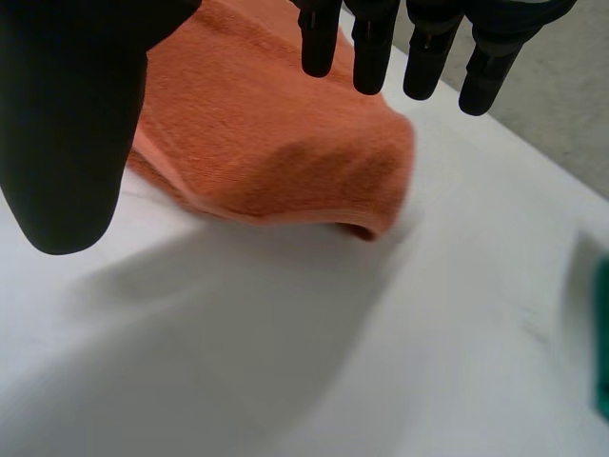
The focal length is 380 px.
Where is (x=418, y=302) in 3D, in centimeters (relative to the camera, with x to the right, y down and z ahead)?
(6.0, 3.9, 19.2)

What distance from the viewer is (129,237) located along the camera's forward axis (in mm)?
151

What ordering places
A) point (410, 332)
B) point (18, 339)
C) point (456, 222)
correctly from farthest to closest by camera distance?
point (456, 222) > point (410, 332) > point (18, 339)

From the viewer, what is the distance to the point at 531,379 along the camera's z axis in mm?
193

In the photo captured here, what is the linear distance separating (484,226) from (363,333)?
0.553 feet

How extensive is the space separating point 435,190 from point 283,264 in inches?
6.48

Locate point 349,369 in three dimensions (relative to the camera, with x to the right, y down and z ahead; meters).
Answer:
(0.020, 0.060, 0.155)

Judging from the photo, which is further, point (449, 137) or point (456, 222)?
point (449, 137)

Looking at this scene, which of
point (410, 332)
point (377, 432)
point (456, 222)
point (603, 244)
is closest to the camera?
point (377, 432)

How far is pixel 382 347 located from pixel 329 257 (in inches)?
1.86

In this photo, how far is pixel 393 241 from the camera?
21.3cm

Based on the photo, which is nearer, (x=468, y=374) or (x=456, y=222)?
(x=468, y=374)

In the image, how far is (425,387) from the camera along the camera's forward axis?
0.542ft

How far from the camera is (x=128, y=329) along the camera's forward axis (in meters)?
0.133

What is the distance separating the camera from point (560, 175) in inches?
19.87

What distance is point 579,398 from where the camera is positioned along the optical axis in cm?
19.8

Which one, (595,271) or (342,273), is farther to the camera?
(595,271)

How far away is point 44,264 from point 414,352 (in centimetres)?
15.7

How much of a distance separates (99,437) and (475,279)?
0.679ft

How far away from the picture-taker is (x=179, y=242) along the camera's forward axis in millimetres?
158

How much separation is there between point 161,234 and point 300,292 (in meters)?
0.064

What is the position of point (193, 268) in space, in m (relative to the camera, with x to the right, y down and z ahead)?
(-0.044, 0.018, 0.154)

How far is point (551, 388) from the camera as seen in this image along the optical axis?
0.195 meters
